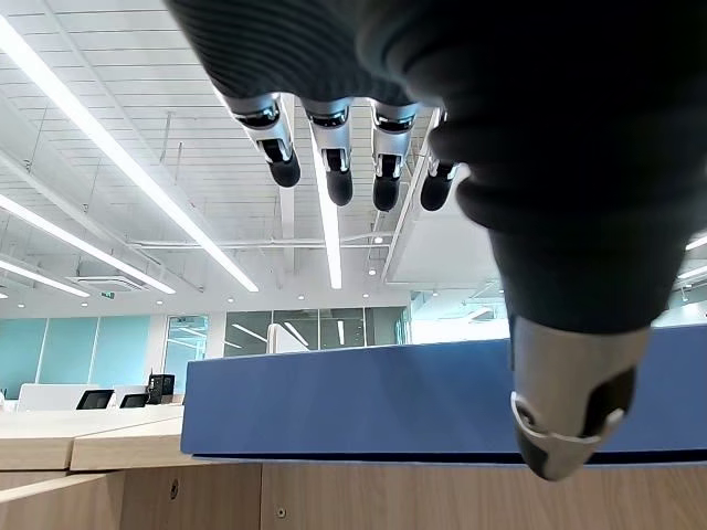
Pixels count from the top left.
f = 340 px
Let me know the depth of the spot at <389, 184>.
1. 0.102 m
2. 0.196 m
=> 2. 0.196 m
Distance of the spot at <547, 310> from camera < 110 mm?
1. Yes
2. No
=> 1. Yes
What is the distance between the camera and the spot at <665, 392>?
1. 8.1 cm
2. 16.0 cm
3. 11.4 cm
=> 3. 11.4 cm
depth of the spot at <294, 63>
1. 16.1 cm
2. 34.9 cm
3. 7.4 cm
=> 3. 7.4 cm
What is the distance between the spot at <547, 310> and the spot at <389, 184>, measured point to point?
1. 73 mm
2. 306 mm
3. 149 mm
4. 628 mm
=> 3. 149 mm
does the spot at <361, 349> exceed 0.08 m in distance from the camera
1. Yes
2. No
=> 1. Yes
